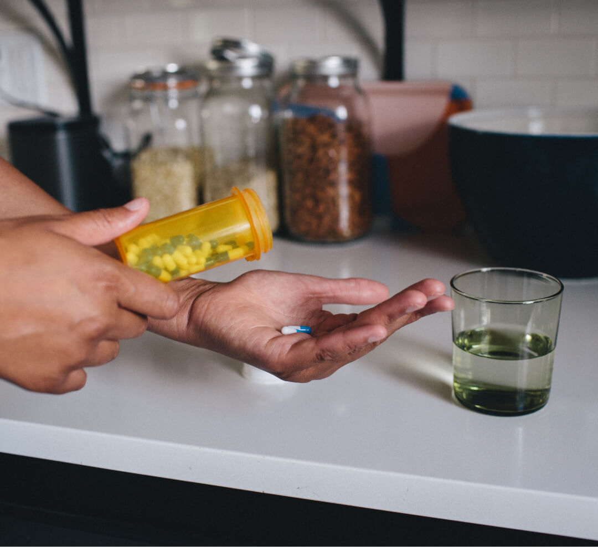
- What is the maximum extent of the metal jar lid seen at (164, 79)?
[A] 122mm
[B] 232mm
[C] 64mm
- C
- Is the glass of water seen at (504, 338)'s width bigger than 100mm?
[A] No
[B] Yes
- A
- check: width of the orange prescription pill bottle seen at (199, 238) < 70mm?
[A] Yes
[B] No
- A
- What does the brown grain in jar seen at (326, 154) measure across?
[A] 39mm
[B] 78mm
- B
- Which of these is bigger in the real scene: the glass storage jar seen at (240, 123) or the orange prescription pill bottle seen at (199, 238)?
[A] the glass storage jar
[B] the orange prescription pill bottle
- A
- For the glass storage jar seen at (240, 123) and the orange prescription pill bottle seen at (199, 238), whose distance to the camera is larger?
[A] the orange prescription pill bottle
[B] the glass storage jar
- B
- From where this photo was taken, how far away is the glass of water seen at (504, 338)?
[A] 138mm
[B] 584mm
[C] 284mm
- B
